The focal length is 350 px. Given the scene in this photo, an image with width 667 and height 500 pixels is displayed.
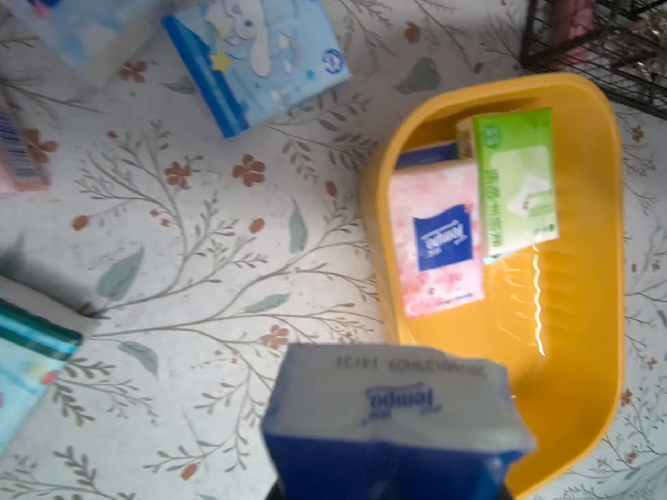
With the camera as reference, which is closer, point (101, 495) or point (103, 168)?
point (103, 168)

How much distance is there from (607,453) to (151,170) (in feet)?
1.56

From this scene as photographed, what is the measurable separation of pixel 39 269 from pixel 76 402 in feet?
0.23

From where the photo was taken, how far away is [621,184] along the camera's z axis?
0.638ft

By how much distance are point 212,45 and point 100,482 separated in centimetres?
22.9

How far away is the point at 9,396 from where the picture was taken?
0.572 ft

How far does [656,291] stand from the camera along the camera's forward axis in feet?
1.04

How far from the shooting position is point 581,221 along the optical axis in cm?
22.1

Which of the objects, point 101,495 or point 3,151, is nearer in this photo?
point 3,151

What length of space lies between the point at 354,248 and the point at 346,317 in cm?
4.4

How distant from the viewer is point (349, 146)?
221 mm

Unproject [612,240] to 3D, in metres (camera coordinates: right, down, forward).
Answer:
(0.180, -0.006, 0.205)

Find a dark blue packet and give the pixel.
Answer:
(385, 427)

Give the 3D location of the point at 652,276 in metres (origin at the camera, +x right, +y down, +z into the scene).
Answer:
(0.319, 0.025, 0.311)

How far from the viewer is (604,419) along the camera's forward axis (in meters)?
0.23

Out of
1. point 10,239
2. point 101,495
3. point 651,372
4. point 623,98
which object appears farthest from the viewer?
point 651,372

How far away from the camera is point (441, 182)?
0.560 feet

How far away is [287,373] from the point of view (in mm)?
64
